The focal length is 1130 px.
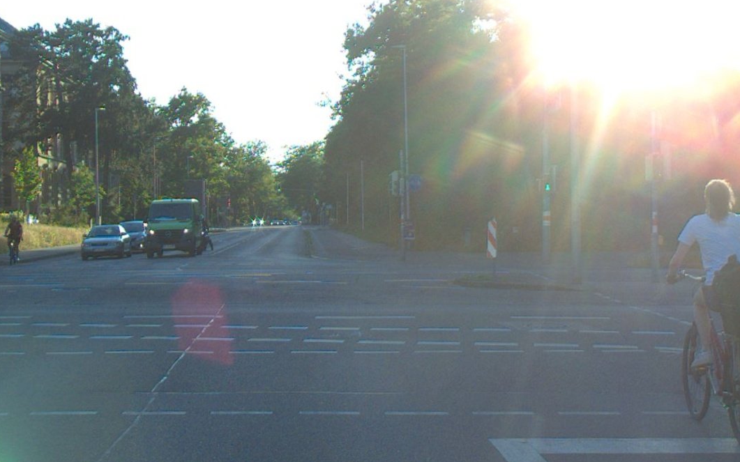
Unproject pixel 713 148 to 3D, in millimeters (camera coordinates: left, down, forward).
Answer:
(-13135, -2994, 43383)

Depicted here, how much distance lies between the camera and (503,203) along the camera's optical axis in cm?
4639

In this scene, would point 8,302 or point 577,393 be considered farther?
point 8,302

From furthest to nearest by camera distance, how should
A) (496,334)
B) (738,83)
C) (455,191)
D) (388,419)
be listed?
(738,83) > (455,191) > (496,334) > (388,419)

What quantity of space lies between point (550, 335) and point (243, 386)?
548 cm

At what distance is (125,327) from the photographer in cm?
1590

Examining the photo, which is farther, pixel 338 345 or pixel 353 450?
pixel 338 345

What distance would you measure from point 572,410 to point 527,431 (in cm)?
104

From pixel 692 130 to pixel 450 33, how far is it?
1260 centimetres

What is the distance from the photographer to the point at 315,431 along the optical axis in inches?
319

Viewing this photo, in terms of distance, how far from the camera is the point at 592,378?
10.9 metres

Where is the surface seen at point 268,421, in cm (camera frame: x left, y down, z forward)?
(77, 137, 851)

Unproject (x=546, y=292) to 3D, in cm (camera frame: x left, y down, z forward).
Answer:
(-346, 114, 2223)

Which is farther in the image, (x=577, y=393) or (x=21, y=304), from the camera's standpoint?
(x=21, y=304)

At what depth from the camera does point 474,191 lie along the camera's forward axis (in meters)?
47.2

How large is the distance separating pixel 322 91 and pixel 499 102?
41.6ft

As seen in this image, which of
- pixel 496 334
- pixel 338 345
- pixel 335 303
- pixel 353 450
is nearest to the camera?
pixel 353 450

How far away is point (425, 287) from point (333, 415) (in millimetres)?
15137

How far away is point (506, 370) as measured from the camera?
11.4 meters

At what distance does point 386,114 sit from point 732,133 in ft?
55.4

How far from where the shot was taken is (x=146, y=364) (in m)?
11.7

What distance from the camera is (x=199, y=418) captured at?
8702 millimetres

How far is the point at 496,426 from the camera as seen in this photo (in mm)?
8447
